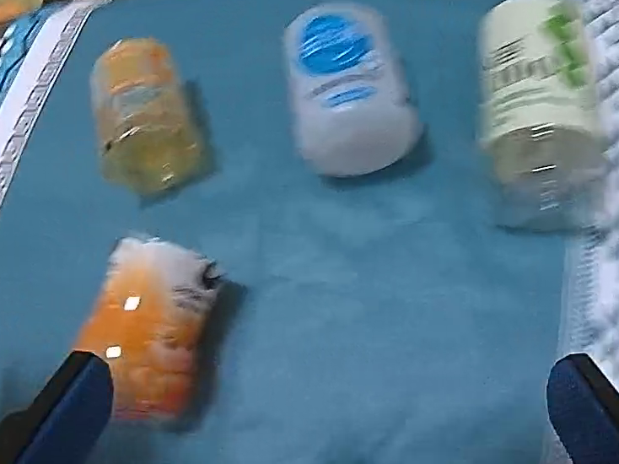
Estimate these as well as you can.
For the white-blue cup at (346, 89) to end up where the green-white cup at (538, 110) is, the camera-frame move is 8.3 cm right, 1.3 cm down and 2.7 cm back.
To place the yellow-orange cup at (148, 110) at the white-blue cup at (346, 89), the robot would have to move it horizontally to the right in the image.
